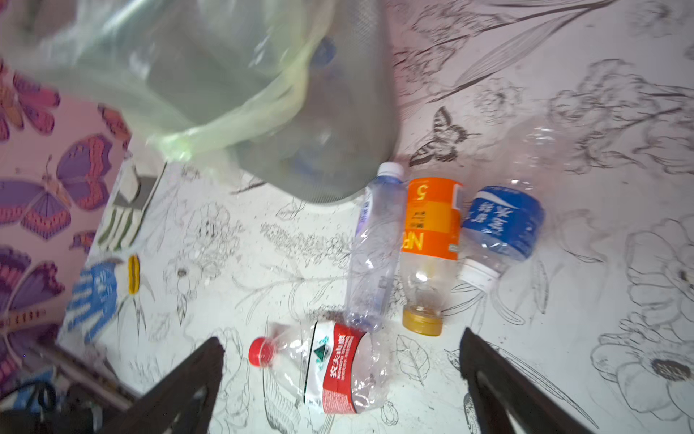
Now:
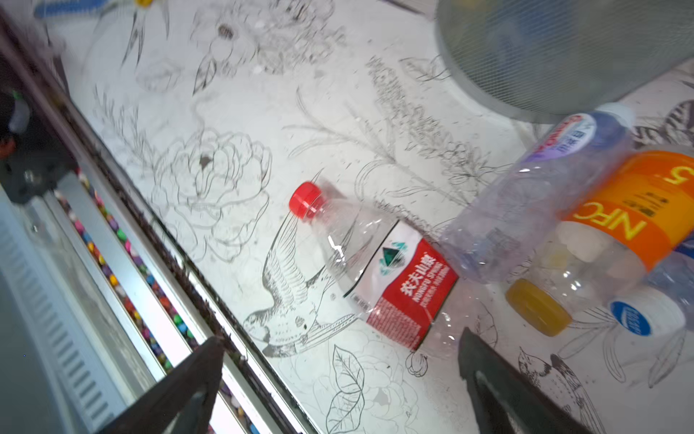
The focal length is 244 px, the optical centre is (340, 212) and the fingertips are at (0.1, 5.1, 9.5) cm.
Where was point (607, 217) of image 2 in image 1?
[408, 241]
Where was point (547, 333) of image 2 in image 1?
[434, 334]
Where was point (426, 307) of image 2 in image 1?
[344, 379]
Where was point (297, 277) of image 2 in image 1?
[288, 405]
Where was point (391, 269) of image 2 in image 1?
[324, 362]
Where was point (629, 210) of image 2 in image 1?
[413, 230]
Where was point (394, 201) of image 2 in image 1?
[316, 305]
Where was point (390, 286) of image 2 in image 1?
[325, 377]
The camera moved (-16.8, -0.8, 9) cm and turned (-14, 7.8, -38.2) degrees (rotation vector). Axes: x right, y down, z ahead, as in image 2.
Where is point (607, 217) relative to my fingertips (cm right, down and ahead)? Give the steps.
Match in image 1: (408, 241)
Lens distortion: small
With the camera's turn undone = (408, 241) rotated by (14, -7.8, 38.2) degrees = (362, 209)
Shift in x = 362 − 607 = -245 px
Pixels from centre = 362 − 340 = 22 px
Depth = (focal length × move right − pixels from centre × move ahead) / shift = (244 × (-16.8) − 22 × 9) / (-245) = (-4099.2 − 198) / (-245) = -4297.2 / (-245) = 17.5 cm
Right of the camera = (x − centre x) × depth / focal length = (607 − 340) × 17.5 / 244 = 19.1 cm
Down from the camera = (y − centre y) × depth / focal length = (217 − 212) × 17.5 / 244 = 0.4 cm
From the fingertips = (right, down, depth) − fingertips = (19.1, 0.4, 17.5) − (0.1, 5.1, 9.5) = (19.0, -4.7, 8.0) cm
Between the fingers? no
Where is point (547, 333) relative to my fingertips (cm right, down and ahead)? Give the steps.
Match in image 1: (434, 334)
Lens distortion: small
With the camera's turn undone = (434, 334) rotated by (14, -7.8, 38.2) degrees = (327, 286)
Shift in x = 327 − 547 = -220 px
Pixels from centre = 327 − 340 = -13 px
Depth = (focal length × move right − pixels from centre × move ahead) / shift = (244 × (-16.8) − (-13) × 9) / (-220) = (-4099.2 − (-117)) / (-220) = -3982.2 / (-220) = 18.1 cm
Right of the camera ≈ 15.4 cm
Down from the camera ≈ 8.3 cm
From the fingertips = (right, down, depth) − fingertips = (15.4, 8.3, 18.1) − (0.1, 5.1, 9.5) = (15.3, 3.2, 8.6) cm
Between the fingers? no
